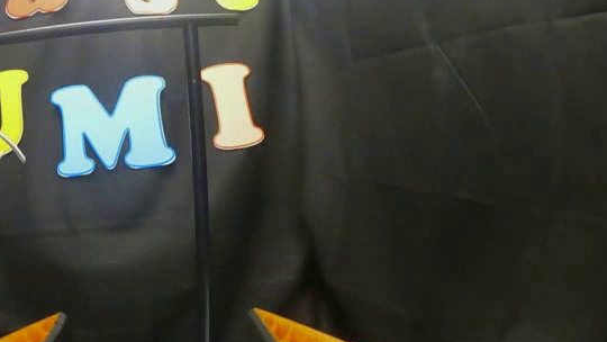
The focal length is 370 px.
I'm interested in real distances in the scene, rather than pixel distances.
The distance of point (309, 123) from point (398, 151) is about forty centimetres.
The distance from the camera to point (442, 93) is eighty centimetres.
The camera depth at point (108, 187) is ninety-three centimetres.
In this image, the depth of point (295, 239) is roughly one hundred thirty centimetres.
From the viewpoint of this photo, point (316, 182) is one hundred twenty-two centimetres away.
Point (178, 8) has a depth from the camera of one hundred four centimetres.
